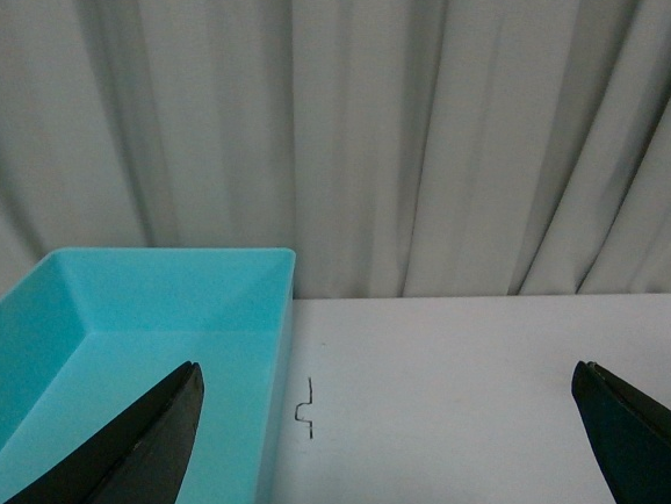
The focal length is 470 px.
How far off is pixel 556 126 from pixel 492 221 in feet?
0.363

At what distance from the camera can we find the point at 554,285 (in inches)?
22.14

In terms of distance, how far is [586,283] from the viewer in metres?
0.565

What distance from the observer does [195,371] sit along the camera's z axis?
0.318ft

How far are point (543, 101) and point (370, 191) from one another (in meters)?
0.178

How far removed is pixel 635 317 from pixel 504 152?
26.8cm

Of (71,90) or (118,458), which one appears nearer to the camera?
(118,458)

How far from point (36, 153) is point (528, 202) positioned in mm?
496

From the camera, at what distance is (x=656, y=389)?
1.430 ft

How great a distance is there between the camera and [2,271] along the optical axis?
523mm

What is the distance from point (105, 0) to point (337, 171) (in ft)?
0.796

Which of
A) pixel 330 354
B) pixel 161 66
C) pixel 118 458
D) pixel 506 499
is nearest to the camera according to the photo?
pixel 118 458

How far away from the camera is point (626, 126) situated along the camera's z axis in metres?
0.446

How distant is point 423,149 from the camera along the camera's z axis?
1.498 feet

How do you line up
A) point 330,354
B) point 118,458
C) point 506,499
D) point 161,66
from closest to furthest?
point 118,458, point 506,499, point 161,66, point 330,354

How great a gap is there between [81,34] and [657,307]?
26.30 inches

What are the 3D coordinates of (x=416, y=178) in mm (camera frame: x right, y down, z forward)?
(82, -75, 474)

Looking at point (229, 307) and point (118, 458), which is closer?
point (118, 458)

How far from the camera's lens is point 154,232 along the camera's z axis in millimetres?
502

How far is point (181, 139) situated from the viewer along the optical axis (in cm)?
43.4

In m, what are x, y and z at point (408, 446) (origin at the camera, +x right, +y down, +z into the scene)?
(0.060, 0.161, 0.377)

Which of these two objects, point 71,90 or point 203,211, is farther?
point 203,211

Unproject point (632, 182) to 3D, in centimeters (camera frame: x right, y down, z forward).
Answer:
(31.7, -7.4, 49.1)
